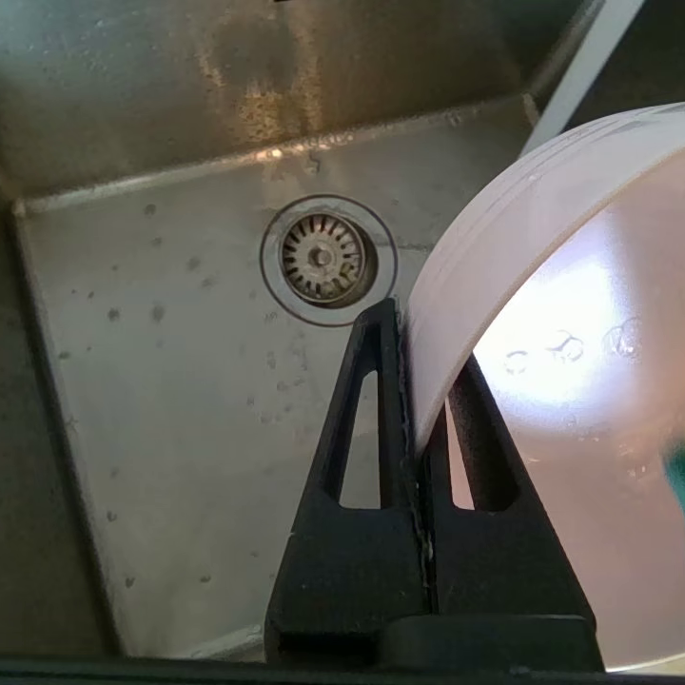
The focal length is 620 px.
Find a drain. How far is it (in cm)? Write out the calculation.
Location: (326, 244)
Opposite edges: (274, 296), (379, 220)
Apparent span = sqrt((379 - 274)^2 + (296 - 220)^2) = 130 px
Real span: about 11.6 cm
Depth = focal length * real span / apparent span = 620 * 11.6 / 130 = 55.3 cm
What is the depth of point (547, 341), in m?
0.171
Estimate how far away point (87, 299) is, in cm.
49.0
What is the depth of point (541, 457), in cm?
17.8
